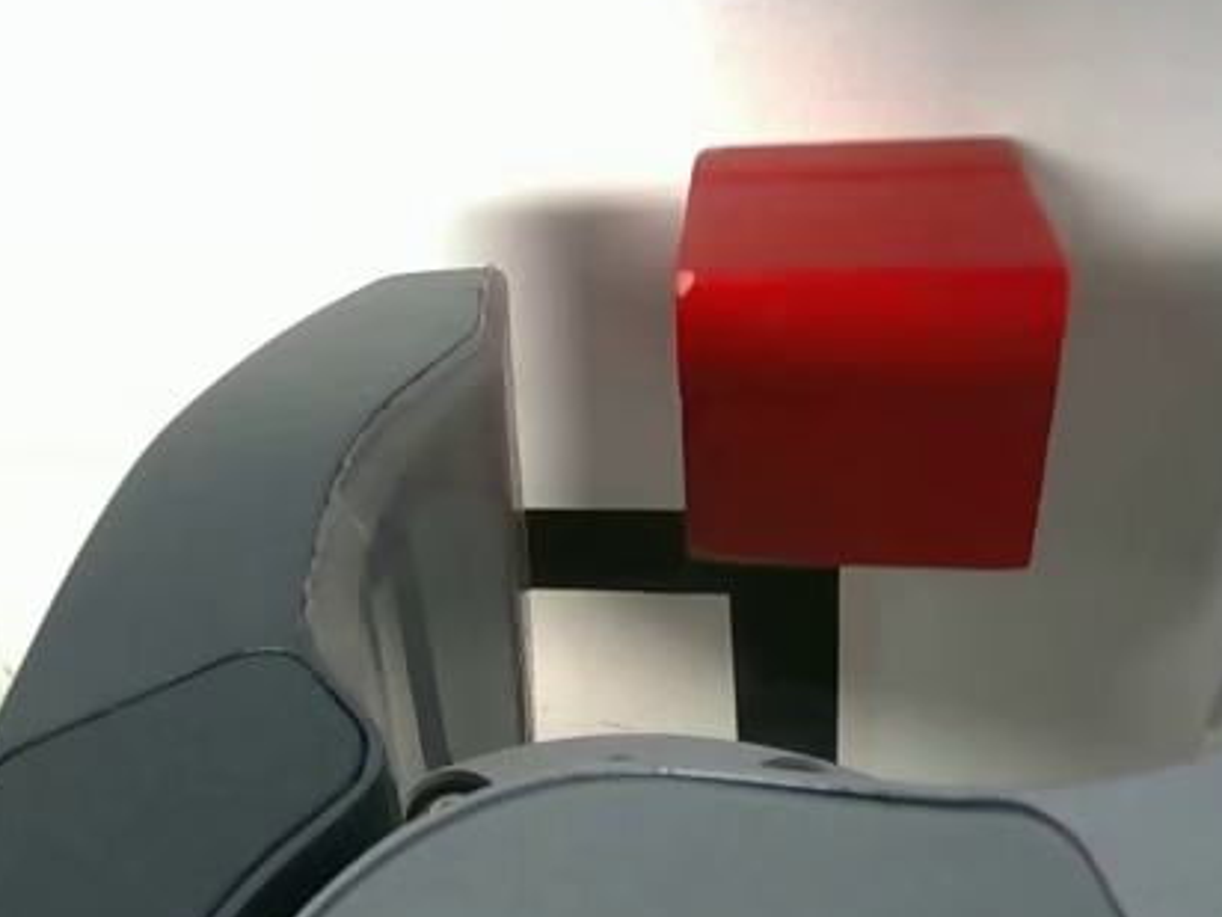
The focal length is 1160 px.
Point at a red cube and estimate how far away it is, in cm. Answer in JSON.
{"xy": [870, 354], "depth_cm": 12.4}
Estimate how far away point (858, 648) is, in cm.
19.9
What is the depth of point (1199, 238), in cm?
15.0
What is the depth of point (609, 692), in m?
0.217
